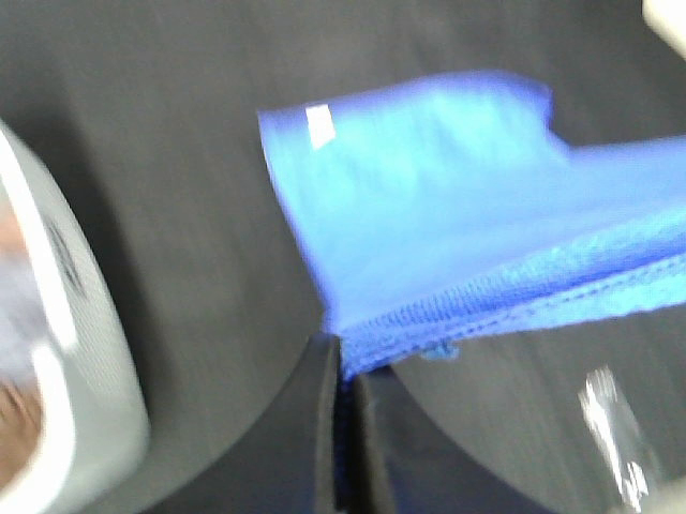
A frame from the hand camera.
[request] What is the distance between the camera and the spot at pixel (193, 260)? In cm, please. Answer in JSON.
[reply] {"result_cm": 53}
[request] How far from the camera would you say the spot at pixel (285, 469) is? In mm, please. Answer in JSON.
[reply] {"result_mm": 68}
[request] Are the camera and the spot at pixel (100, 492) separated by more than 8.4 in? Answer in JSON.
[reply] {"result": true}
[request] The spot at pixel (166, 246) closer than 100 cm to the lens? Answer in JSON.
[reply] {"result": true}
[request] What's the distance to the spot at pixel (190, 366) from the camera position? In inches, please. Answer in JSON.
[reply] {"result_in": 19}
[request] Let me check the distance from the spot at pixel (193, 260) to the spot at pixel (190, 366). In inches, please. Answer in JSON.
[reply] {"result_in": 4}
